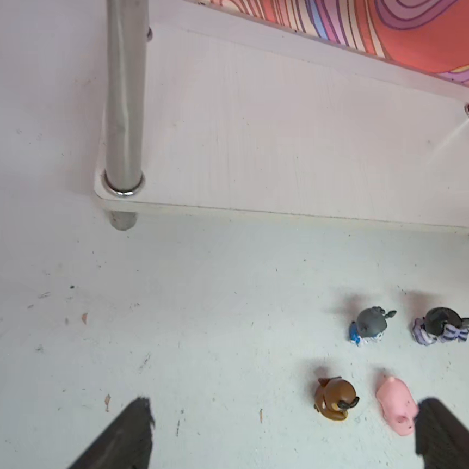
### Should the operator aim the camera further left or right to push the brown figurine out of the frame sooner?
left

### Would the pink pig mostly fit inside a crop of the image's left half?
no

